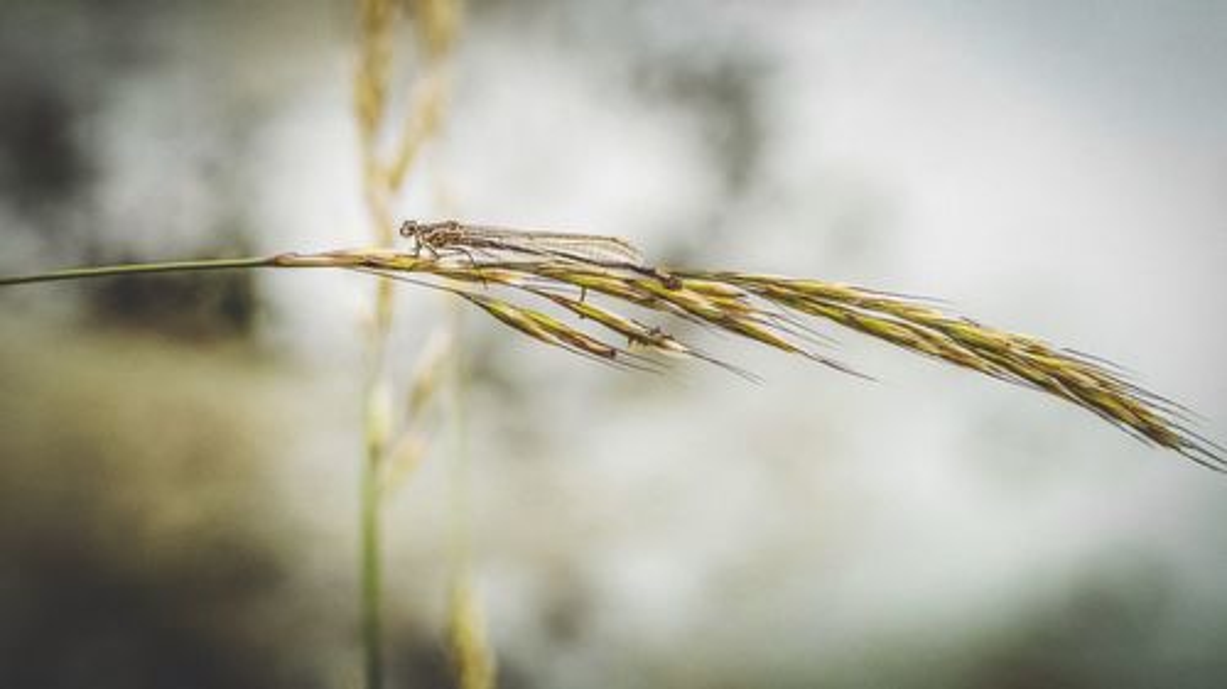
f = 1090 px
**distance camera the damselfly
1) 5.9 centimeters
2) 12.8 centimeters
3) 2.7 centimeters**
2

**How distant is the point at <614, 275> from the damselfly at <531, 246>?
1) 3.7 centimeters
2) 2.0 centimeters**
2

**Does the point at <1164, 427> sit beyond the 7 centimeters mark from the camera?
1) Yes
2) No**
1

